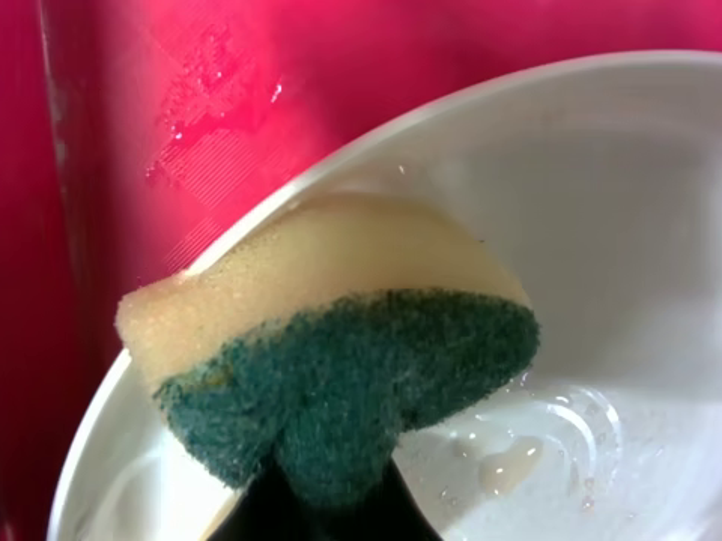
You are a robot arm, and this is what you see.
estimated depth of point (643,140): 3 inches
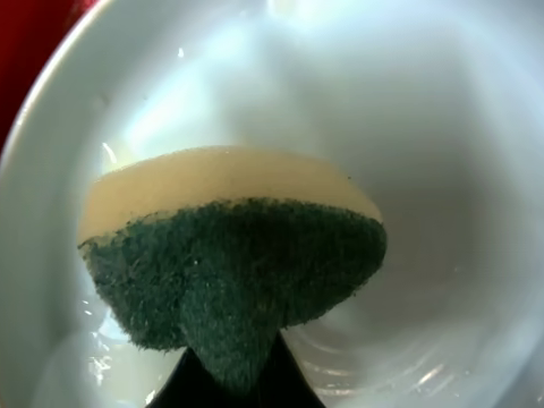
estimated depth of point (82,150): 3 inches
